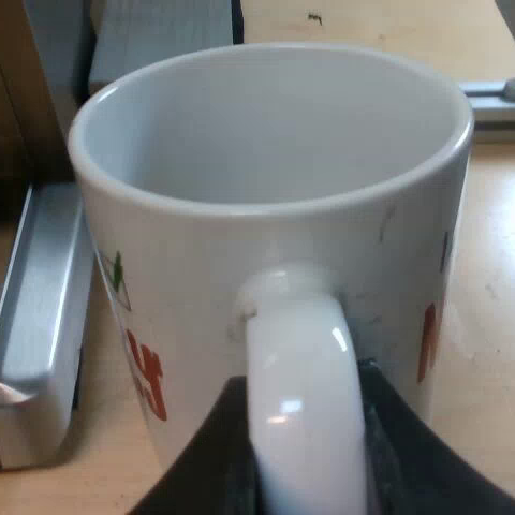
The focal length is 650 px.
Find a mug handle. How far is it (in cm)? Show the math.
Position in the image: (306, 421)
Opposite edges: (248, 395), (359, 389)
Size in pixels = sqrt((359 - 248)^2 + (395 - 389)^2) = 111 px
True size: about 1.6 cm
Depth = focal length * true size / size in pixels = 650 * 1.6 / 111 = 9.4 cm
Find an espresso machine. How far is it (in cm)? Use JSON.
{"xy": [13, 58], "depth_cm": 28.3}
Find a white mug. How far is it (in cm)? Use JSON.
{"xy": [273, 187], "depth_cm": 18.2}
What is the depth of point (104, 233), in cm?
12.7
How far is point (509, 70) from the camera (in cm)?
49.9
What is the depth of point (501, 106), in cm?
42.1
